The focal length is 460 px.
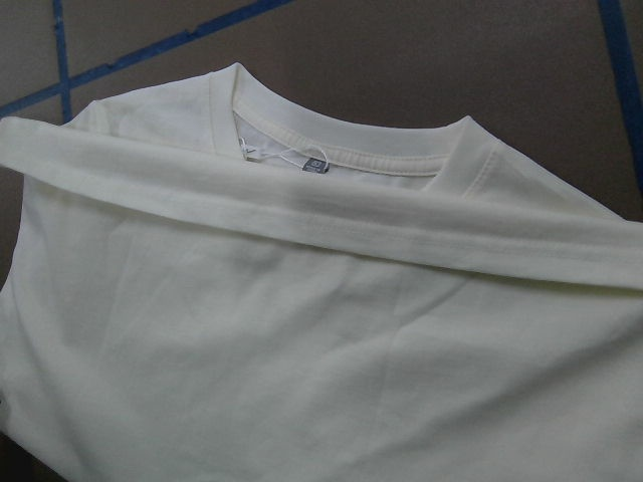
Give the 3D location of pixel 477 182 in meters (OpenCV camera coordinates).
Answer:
(0.087, -0.032, 0.262)

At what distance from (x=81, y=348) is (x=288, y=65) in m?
0.263

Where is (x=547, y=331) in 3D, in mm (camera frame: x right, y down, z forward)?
(118, 49, 245)

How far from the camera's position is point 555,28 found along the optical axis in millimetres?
255

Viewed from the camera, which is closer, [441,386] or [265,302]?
[441,386]

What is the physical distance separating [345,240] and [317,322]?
5.5cm

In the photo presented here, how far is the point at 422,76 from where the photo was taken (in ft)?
0.916

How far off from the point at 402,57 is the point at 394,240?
0.369ft

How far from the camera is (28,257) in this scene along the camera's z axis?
38.4 cm

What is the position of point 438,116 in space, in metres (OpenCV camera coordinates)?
(0.068, -0.072, 0.275)

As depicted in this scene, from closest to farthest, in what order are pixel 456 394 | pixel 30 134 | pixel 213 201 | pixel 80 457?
pixel 456 394 → pixel 213 201 → pixel 80 457 → pixel 30 134

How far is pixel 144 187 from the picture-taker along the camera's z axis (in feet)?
1.124

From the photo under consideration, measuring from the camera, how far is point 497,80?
0.264 m

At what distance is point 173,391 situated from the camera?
0.326m

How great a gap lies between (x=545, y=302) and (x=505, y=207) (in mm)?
55

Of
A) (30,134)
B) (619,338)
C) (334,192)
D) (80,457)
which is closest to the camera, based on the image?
(619,338)

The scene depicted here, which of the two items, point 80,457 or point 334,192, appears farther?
point 80,457

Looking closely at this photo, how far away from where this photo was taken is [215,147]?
0.324 meters

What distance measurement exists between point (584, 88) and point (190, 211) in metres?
0.254

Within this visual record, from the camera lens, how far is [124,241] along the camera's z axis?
35.0 centimetres

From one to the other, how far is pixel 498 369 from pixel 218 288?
183mm

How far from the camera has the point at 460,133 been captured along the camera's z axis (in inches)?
10.52

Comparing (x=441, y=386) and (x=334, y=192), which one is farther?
(x=334, y=192)
